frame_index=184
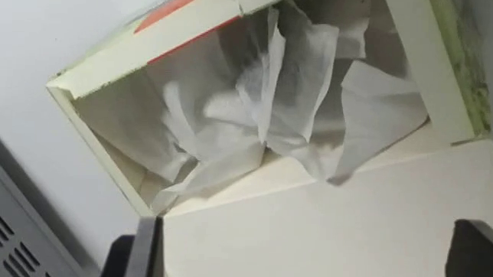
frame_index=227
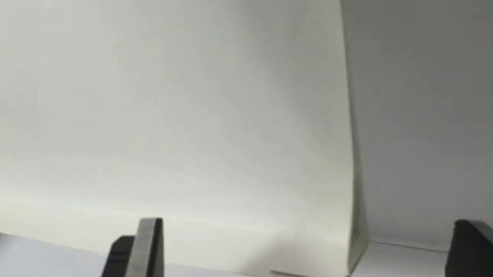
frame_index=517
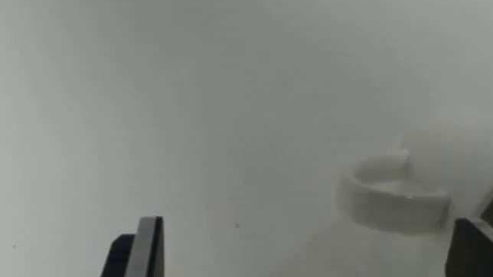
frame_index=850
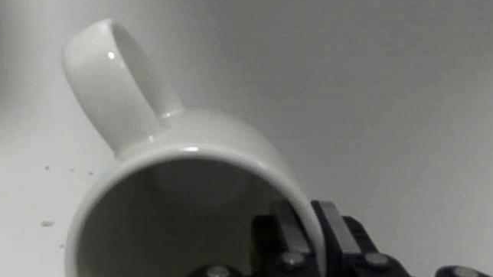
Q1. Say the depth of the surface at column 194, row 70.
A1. That's 311 millimetres.

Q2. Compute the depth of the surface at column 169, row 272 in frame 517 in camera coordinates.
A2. Estimated at 308 millimetres.

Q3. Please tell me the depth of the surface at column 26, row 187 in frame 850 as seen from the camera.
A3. It's about 310 millimetres away.

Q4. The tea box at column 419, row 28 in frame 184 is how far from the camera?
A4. 271 millimetres or so.

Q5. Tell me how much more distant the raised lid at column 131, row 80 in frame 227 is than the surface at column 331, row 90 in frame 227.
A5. Looks like 48 millimetres.

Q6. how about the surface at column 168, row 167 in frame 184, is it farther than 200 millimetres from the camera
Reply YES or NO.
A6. YES

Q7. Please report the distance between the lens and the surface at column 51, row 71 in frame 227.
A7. Close to 263 millimetres.

